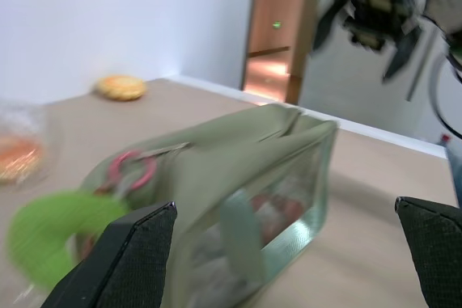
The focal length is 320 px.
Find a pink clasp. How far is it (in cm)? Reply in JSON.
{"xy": [133, 162], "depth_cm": 17.4}
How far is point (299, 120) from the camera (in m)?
0.306
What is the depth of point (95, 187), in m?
0.169
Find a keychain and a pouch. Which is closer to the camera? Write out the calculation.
Keychain: pixel (57, 234), depth ≈ 15.5 cm
Pouch: pixel (243, 185), depth ≈ 19.5 cm
Compare the depths: 15.5 < 19.5
Closer: keychain
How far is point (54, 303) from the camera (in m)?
0.057
